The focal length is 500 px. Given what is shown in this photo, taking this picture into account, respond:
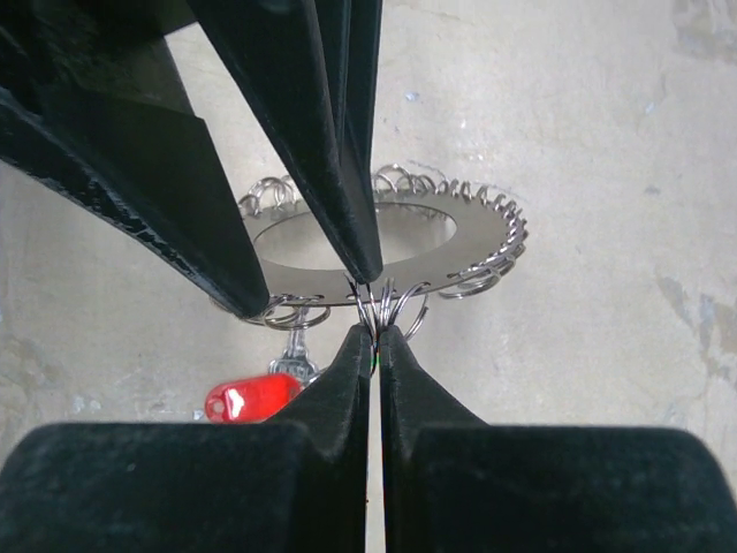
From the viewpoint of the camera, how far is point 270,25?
7.7cm

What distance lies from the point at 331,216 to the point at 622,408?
24.0cm

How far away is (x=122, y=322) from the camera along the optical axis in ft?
0.849

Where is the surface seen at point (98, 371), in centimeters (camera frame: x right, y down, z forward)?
(-13.6, 4.8, 25.4)

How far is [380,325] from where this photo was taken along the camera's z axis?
14.1 centimetres

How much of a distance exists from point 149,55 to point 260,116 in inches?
1.83

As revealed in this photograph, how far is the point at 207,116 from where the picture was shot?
11.01 inches

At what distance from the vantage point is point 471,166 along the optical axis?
289mm

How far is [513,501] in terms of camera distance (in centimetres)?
3.0

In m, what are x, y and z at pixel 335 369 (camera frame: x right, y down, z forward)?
(-0.007, 0.020, 0.107)

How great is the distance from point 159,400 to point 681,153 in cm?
33.3

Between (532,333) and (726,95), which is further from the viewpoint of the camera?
(726,95)

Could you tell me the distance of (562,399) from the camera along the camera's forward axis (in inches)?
10.74

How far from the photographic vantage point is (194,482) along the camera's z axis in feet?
0.104

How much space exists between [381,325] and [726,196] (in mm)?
278

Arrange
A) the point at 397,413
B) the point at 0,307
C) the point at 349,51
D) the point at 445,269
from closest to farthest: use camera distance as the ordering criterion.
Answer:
the point at 397,413, the point at 349,51, the point at 445,269, the point at 0,307

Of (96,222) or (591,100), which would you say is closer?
(96,222)
